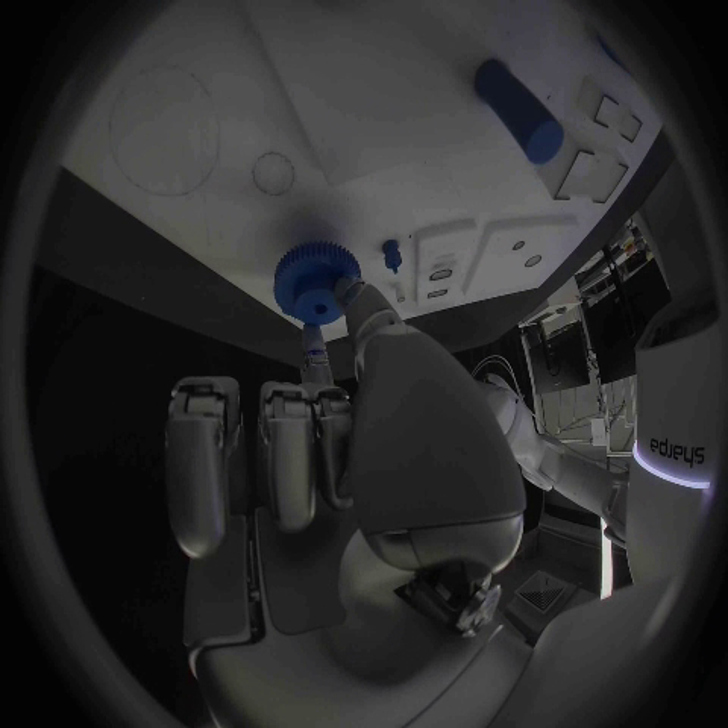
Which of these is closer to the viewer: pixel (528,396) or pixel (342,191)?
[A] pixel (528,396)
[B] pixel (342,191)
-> [B]
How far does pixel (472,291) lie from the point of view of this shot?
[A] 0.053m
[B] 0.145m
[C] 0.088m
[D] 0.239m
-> [D]
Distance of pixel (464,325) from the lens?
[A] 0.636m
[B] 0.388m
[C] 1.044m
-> [B]
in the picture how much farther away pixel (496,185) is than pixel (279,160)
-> 0.023m.
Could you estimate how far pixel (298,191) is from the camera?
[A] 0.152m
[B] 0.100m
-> [B]
